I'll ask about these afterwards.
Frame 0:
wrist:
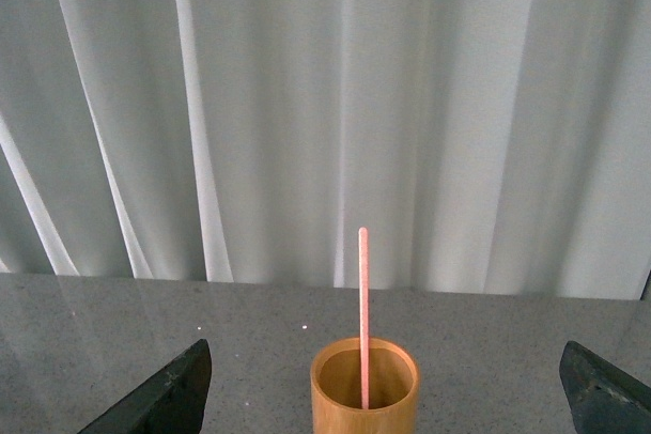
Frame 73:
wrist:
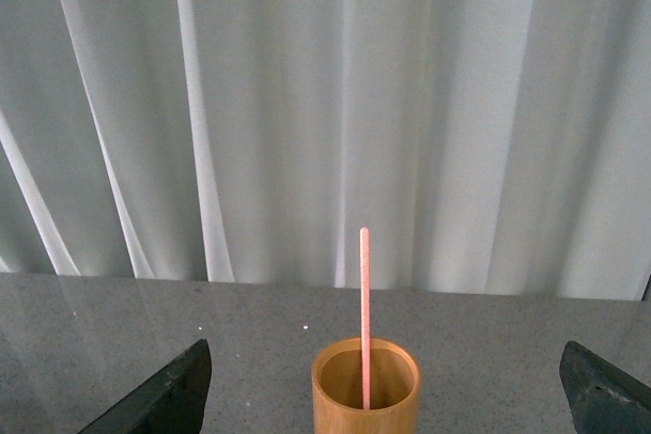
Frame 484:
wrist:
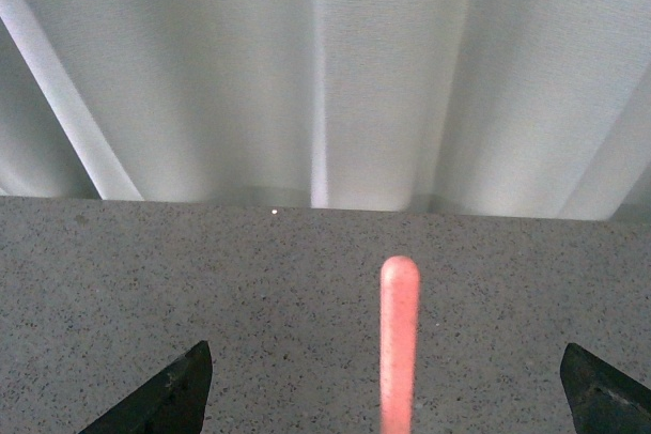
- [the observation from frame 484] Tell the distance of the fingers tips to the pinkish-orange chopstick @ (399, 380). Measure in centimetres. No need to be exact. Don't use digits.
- one centimetre
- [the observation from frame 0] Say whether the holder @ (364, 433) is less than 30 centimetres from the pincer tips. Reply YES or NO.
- YES
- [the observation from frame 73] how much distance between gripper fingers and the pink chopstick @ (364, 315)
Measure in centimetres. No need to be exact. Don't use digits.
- twenty-four centimetres
